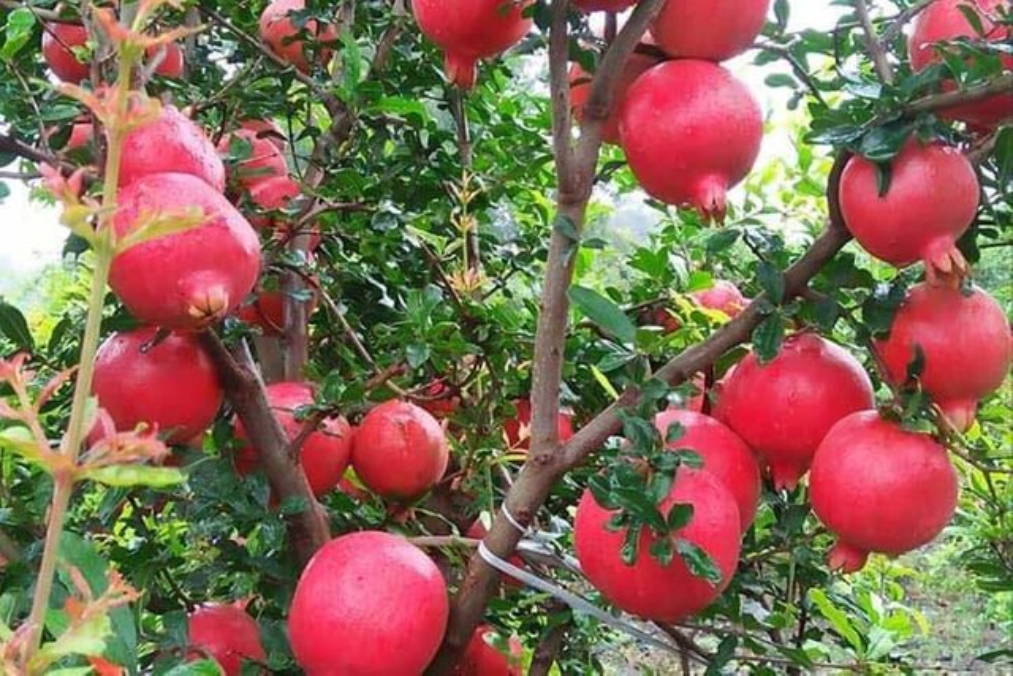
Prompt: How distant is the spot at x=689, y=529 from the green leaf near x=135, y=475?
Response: Approx. 42.9 centimeters

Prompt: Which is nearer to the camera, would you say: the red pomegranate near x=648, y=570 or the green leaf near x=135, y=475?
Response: The green leaf

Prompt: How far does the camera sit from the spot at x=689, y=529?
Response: Approx. 102.1 centimeters

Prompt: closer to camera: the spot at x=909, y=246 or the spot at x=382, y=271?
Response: The spot at x=909, y=246

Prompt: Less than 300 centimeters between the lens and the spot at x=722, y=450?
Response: Yep

